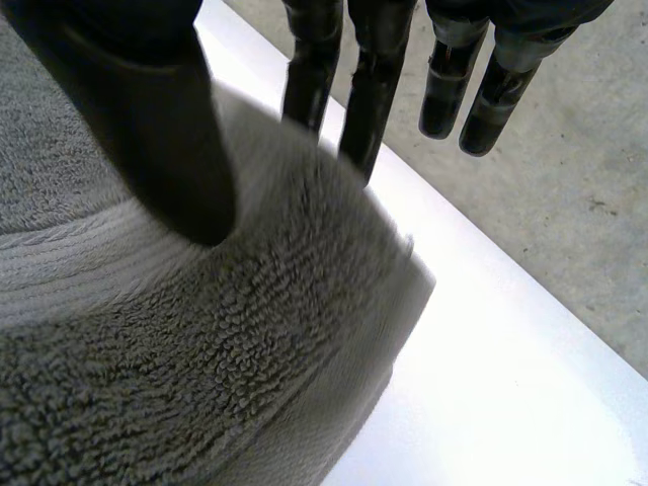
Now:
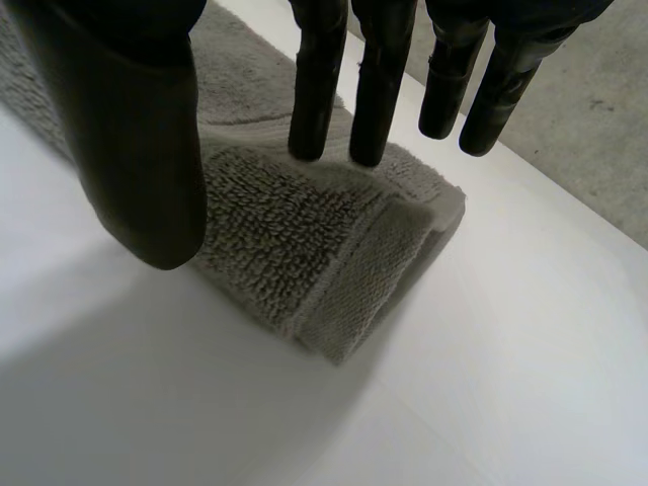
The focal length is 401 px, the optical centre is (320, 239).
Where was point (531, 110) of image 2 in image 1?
[521, 202]
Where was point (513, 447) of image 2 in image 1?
out of view
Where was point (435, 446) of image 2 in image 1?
out of view
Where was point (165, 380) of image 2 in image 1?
out of view
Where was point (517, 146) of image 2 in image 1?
[504, 241]
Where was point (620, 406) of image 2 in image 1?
out of view
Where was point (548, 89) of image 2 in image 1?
[542, 181]
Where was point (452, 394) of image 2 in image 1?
out of view
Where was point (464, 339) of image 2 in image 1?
out of view
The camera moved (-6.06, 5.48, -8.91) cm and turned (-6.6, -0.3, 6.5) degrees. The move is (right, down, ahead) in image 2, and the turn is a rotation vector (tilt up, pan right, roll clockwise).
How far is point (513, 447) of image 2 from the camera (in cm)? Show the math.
Same point in image 1: out of view, so can't triangulate
Depth by eye ≈ 24.7 cm
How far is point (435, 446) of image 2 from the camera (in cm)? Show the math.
Same point in image 1: out of view, so can't triangulate
Depth by eye ≈ 22.6 cm
